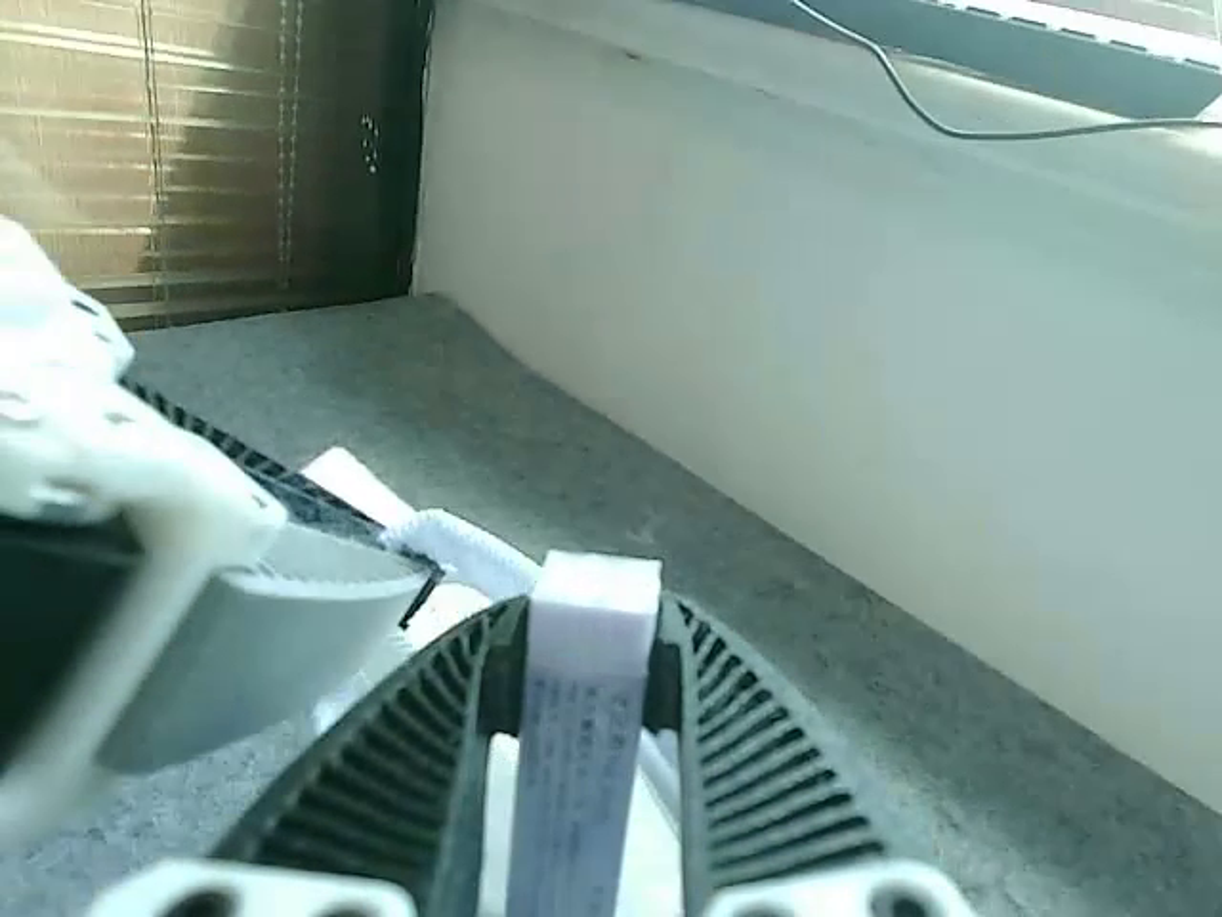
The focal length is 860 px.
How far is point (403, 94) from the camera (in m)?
0.668
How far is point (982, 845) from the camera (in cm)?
35.4
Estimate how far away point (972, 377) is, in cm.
42.1
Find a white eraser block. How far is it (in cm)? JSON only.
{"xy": [575, 734], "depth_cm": 12.0}
